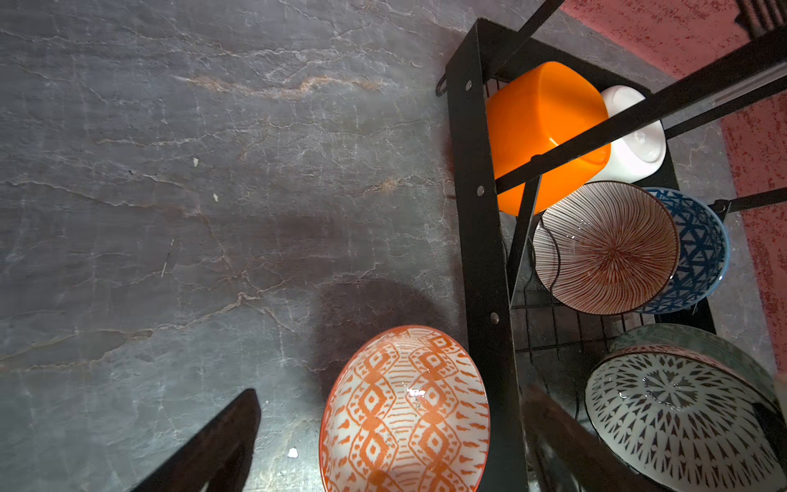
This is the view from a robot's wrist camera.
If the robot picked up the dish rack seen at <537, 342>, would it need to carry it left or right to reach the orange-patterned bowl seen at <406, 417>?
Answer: left
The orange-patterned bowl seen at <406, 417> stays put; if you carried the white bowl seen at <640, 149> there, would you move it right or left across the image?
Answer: left
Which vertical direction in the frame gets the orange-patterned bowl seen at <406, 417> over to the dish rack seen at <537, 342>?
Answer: up
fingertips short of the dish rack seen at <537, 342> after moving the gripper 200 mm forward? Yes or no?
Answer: no
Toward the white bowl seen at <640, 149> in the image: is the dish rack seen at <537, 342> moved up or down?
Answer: up
